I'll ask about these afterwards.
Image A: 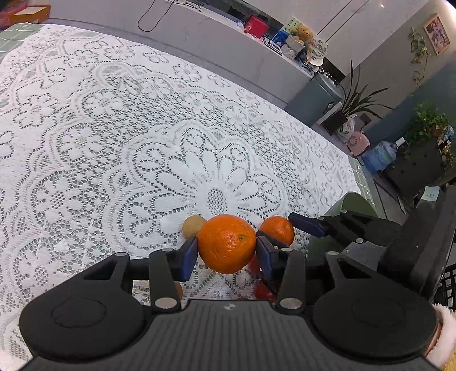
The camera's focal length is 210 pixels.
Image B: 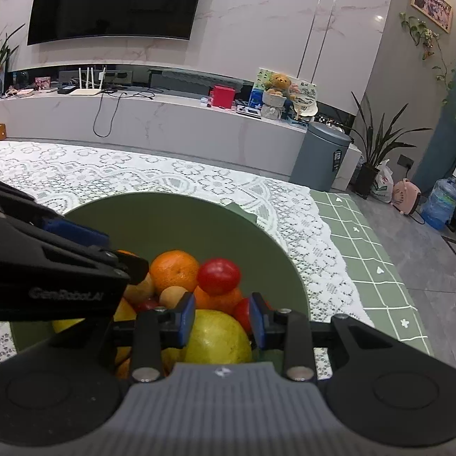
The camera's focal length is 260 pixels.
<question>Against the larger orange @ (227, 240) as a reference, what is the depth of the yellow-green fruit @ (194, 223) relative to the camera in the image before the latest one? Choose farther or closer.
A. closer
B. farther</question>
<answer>B</answer>
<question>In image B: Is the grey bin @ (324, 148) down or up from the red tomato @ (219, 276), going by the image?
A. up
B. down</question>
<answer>A</answer>
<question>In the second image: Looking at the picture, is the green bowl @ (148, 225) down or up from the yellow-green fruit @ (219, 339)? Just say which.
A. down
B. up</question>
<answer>B</answer>
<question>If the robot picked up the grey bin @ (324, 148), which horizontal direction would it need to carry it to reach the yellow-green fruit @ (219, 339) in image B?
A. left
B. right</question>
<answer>A</answer>
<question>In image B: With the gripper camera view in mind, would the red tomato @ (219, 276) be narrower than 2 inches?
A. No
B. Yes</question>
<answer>B</answer>
